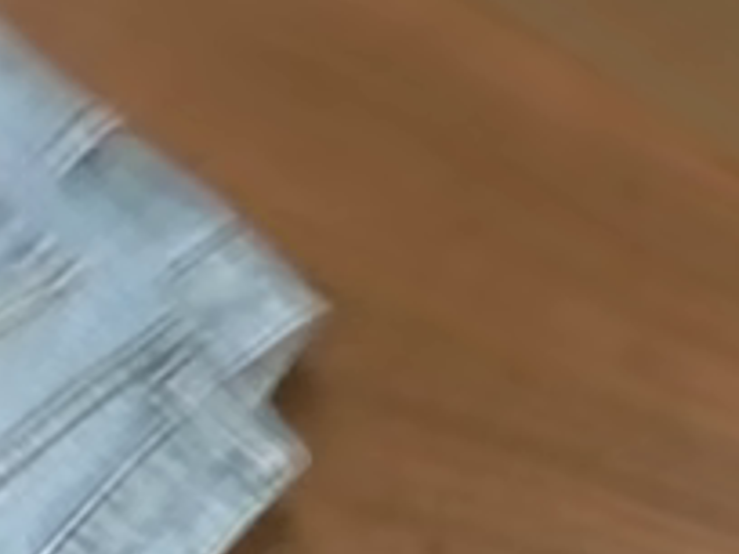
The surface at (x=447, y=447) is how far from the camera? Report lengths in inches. 18.7 inches.
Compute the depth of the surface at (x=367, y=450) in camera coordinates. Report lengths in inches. 18.0 inches.
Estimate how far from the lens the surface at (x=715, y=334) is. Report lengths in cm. 57.8 centimetres.
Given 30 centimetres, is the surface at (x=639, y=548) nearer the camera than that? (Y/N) N.
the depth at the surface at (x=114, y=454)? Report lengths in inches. 14.2 inches.
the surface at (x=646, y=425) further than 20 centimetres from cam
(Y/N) Y.
